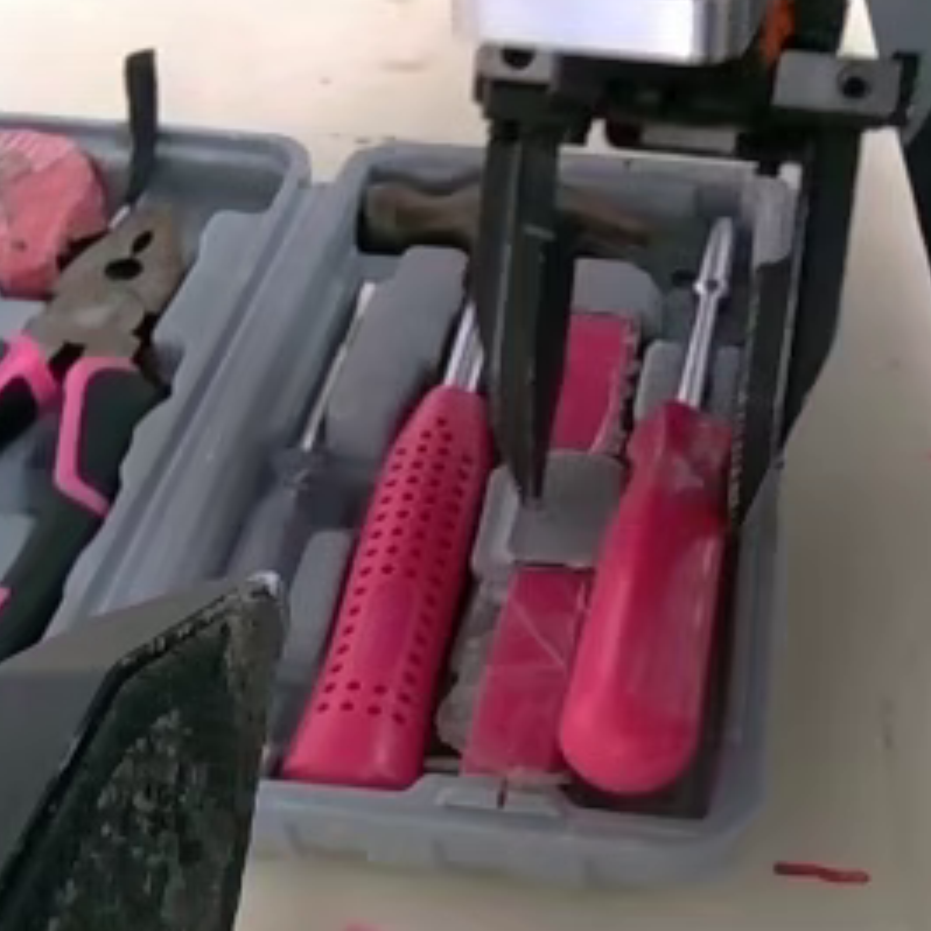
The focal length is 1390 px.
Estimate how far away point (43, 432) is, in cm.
29.0
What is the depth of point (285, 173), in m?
0.35
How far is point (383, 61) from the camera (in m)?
0.42
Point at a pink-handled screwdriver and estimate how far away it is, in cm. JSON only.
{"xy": [365, 729], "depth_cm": 23.2}
